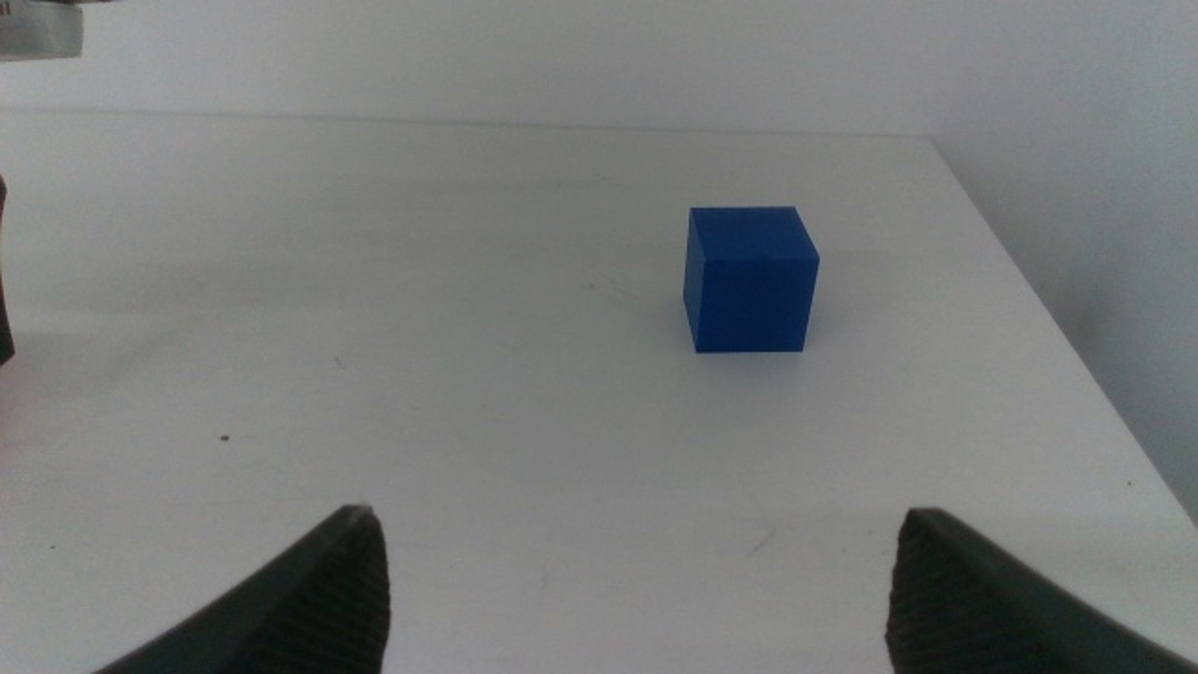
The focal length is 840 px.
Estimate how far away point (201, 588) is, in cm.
28.5
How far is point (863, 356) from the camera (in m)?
0.398
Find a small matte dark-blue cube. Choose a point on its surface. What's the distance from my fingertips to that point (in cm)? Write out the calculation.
Where the fingertips would meet: at (638, 569), depth ≈ 11.9 cm
Small matte dark-blue cube: at (751, 249), depth ≈ 37.6 cm
Ahead = object depth - fingertip depth = 37.6 - 11.9 = 25.7 cm
Right of the fingertips ≈ 6.6 cm
Down from the fingertips ≈ -7.3 cm
Straight-line distance = √(ahead² + right² + down²) = √(25.7² + 6.6² + (-7.3)²) = 27.5 cm
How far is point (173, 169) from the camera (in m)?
0.556
